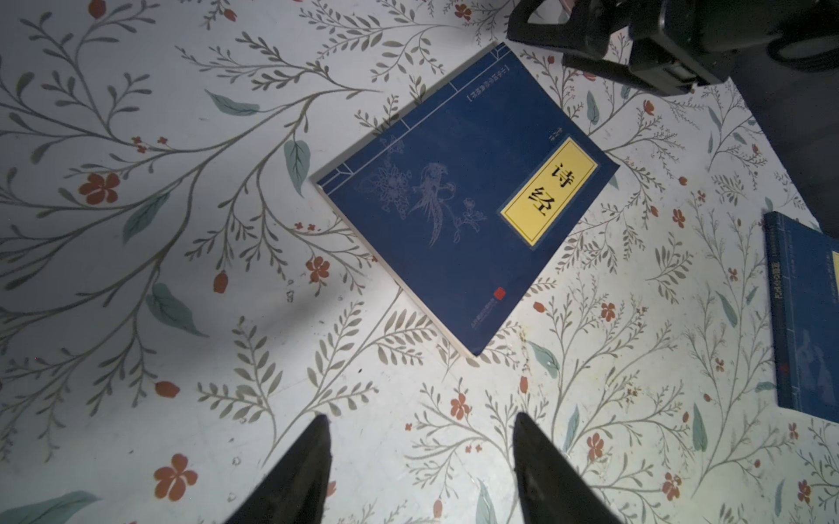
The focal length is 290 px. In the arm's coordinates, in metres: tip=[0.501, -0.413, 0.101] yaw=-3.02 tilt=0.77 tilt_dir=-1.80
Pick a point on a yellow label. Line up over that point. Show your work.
Yellow label: pixel (546, 192)
Going straight down, the gripper lands at: (377, 390)
Error right in the image ≈ 0.116 m
Error up in the image ≈ 0.121 m
Image right, in the arm's axes = (cos(yaw), sin(yaw)) = (cos(-3.02), sin(-3.02)) = (-0.993, -0.121)
Image up, in the arm's axes = (-sin(yaw), cos(yaw)) = (0.121, -0.993)
Move = error right × image right + error up × image up = 0.116 × (-0.993, -0.121) + 0.121 × (0.121, -0.993) = (-0.101, -0.134) m
New position = tip + move = (0.501, -0.413) + (-0.101, -0.134) = (0.400, -0.547) m
Length of the move = √((-0.101)² + (-0.134)²) = 0.168 m
Lined up already (within 0.02 m)? 0.168 ≥ 0.02, so no
